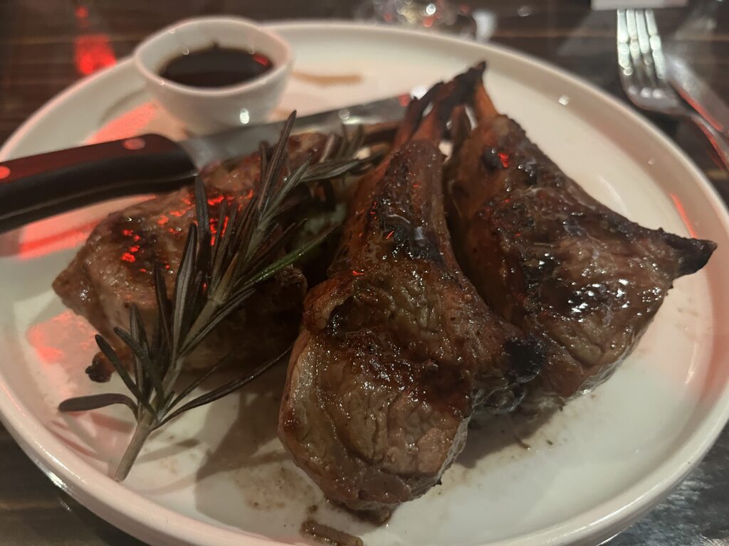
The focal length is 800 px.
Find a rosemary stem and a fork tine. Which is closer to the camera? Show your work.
Rosemary stem: at (134, 446), depth ≈ 23.5 cm
Fork tine: at (635, 51), depth ≈ 40.6 cm
Depths: 23.5 < 40.6
Answer: rosemary stem
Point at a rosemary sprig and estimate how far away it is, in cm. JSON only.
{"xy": [213, 293], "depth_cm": 23.9}
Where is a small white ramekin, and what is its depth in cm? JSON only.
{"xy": [218, 98], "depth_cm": 31.9}
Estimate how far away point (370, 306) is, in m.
0.235
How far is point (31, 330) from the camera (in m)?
0.275
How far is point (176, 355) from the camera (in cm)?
23.4
